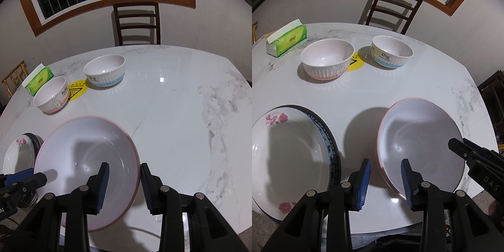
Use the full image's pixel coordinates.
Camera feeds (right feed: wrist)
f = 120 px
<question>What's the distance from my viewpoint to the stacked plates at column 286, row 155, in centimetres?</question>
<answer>15.1 centimetres</answer>
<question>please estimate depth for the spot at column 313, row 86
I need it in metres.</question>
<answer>0.221 metres</answer>
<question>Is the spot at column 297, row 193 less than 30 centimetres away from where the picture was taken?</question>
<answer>Yes</answer>
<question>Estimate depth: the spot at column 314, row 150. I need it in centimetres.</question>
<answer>17.0 centimetres</answer>
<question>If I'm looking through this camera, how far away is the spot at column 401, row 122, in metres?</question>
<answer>0.189 metres</answer>
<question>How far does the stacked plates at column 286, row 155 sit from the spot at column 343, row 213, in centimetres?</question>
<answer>16.9 centimetres</answer>
